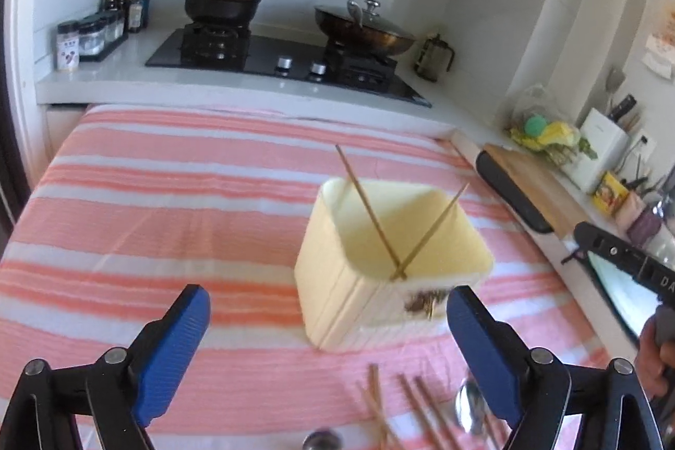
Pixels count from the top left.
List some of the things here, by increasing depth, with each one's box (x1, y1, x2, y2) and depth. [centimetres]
cream plastic container: [295, 179, 494, 351], 24.2 cm
metal spoon: [455, 378, 488, 436], 26.0 cm
spice jar: [79, 18, 105, 56], 51.9 cm
spice jar: [101, 11, 118, 45], 57.9 cm
wooden cutting board: [484, 144, 590, 239], 64.3 cm
black gas stove: [146, 24, 431, 107], 71.0 cm
glass kettle: [413, 34, 455, 82], 112.0 cm

